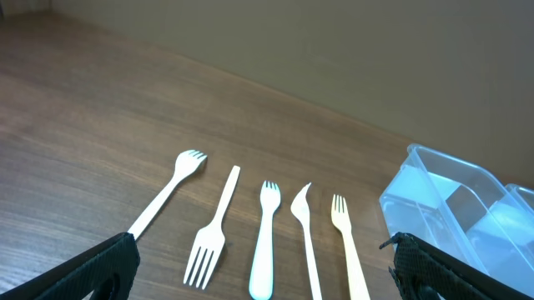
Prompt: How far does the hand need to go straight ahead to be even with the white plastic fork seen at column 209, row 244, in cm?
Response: Around 12.5 centimeters to go.

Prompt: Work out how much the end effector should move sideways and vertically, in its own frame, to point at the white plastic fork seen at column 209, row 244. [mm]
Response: It's 57 millimeters to the left and 126 millimeters down.

